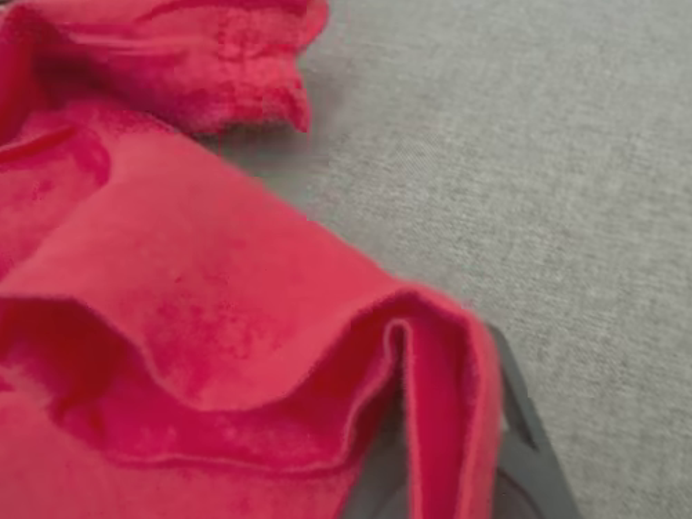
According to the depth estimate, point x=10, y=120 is 0.180 meters from the camera.
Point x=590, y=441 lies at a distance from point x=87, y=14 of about 0.146 meters.
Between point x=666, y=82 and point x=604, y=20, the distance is 0.041 meters.
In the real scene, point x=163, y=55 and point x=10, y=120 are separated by 0.040 meters, point to point.
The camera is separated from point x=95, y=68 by 0.176 meters.
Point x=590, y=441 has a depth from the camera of 0.120 meters.
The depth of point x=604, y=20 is 0.220 meters.
